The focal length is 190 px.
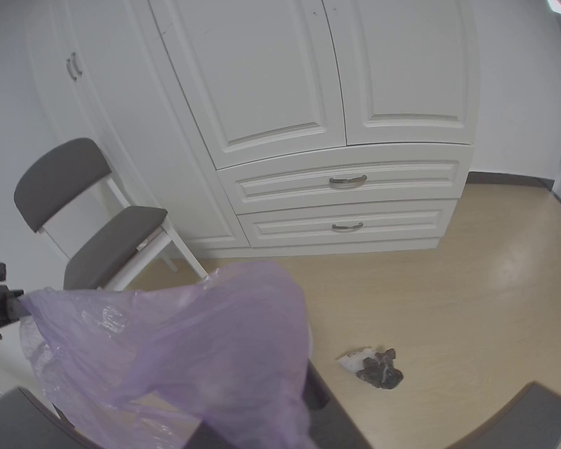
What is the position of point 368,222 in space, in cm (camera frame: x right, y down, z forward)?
(30.7, -1.2, 62.3)

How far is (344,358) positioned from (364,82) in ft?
2.317

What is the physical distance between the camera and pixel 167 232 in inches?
19.30

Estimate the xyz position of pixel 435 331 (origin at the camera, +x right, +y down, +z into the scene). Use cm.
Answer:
(49.3, 32.2, 42.7)

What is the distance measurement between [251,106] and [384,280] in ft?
2.321

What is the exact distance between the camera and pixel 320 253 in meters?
0.776

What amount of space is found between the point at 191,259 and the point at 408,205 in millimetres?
745

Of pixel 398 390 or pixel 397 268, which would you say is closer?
pixel 398 390

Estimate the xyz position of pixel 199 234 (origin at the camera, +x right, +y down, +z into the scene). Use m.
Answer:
(-0.369, 0.043, 0.800)

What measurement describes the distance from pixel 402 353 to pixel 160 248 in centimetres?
78.1

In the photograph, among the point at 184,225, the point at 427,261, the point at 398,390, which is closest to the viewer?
the point at 398,390

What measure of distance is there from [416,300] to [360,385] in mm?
340

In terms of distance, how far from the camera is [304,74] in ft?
1.237

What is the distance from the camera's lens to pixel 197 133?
499mm

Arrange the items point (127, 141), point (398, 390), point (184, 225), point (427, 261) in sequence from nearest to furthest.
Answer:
point (398, 390)
point (127, 141)
point (427, 261)
point (184, 225)

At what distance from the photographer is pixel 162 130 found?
496mm

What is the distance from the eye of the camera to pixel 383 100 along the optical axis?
15.06 inches

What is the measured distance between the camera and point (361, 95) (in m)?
0.387

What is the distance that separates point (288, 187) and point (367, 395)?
0.647m

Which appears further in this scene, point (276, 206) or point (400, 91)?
point (276, 206)

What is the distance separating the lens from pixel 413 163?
18.01 inches

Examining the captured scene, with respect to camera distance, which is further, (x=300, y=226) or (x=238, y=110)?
(x=300, y=226)

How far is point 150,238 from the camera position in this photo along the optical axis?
459 mm
